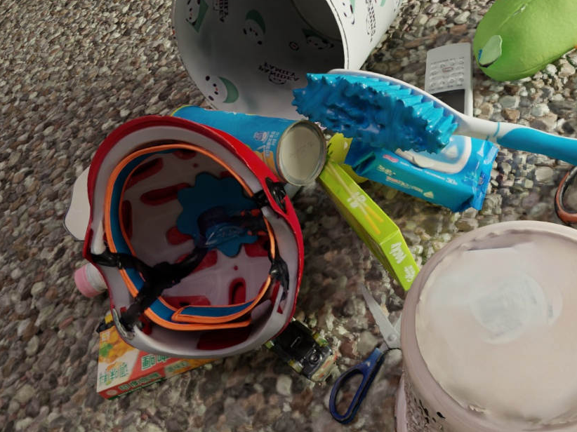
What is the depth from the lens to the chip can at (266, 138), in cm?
73.1
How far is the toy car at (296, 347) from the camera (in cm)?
64.0
